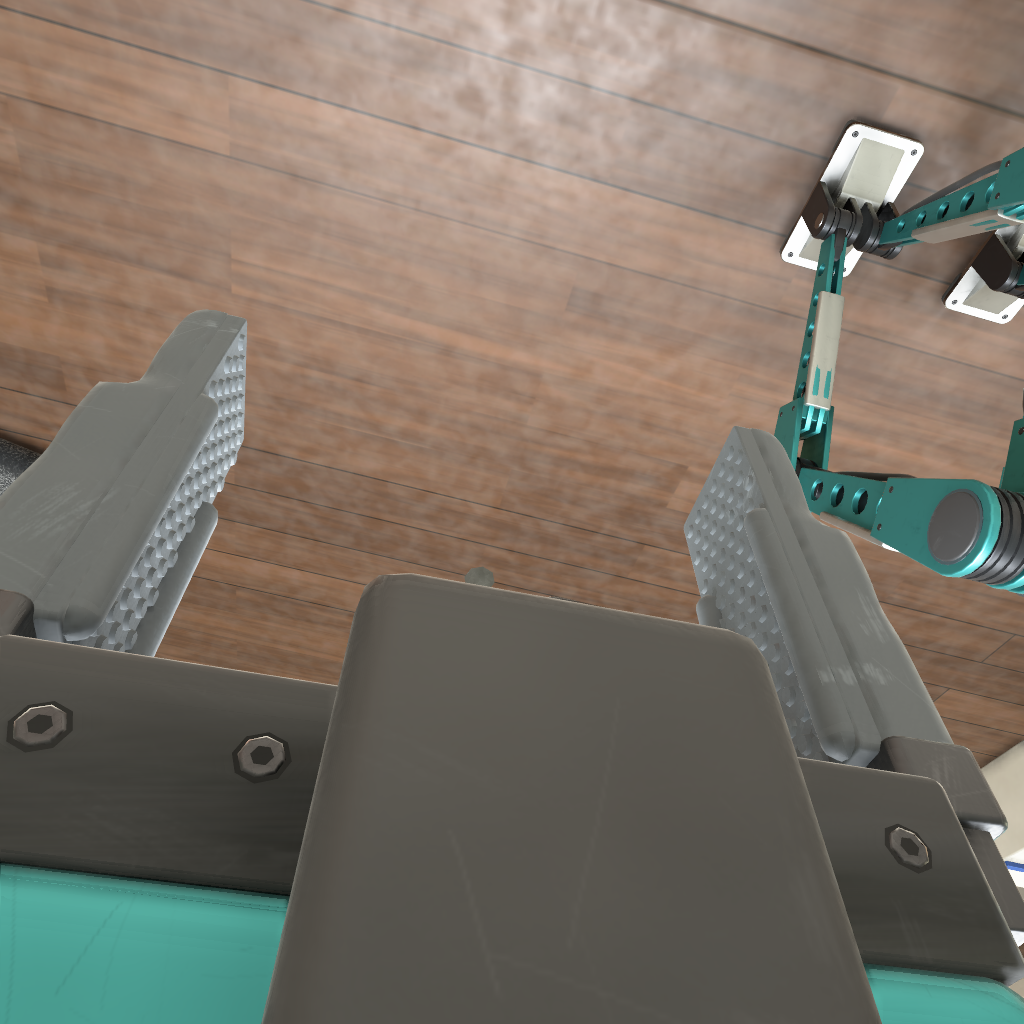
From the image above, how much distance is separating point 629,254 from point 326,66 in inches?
20.43

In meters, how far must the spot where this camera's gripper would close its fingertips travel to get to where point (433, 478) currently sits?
1.48

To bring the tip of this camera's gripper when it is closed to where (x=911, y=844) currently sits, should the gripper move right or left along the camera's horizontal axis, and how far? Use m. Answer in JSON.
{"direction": "right", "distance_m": 0.044}

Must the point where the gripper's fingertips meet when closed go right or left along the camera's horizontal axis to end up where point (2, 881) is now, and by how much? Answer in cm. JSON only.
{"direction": "left", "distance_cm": 3.0}

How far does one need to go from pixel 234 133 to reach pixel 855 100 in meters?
0.89

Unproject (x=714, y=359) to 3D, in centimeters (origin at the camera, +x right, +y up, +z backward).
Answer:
(35.5, 26.7, -136.2)

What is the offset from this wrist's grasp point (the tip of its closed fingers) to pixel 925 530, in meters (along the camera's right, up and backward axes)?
(0.374, -0.033, -0.535)

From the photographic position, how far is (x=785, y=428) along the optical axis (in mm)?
1030

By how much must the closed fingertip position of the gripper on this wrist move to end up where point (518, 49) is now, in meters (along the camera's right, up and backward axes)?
(0.014, 0.611, -0.896)

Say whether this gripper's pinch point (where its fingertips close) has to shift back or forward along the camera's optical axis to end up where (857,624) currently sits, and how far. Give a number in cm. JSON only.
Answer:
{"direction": "back", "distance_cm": 4.3}

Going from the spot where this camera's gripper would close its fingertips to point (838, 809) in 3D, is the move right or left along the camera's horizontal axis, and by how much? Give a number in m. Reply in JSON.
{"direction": "right", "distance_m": 0.037}

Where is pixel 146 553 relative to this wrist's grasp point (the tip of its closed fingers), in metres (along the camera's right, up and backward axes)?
(-0.046, -0.022, 0.048)

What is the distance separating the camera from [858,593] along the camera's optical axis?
12.1 cm

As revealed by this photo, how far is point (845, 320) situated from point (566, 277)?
467 millimetres

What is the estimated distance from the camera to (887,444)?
1454mm

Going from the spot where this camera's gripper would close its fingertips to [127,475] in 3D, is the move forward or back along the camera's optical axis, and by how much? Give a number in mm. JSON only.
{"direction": "back", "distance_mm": 54}

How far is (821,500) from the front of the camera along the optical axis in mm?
917

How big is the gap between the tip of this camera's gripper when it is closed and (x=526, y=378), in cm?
129.1

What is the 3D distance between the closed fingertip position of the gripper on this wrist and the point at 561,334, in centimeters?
123.7

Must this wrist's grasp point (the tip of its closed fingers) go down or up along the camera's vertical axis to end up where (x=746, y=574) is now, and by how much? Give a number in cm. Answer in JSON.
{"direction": "down", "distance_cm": 2.7}
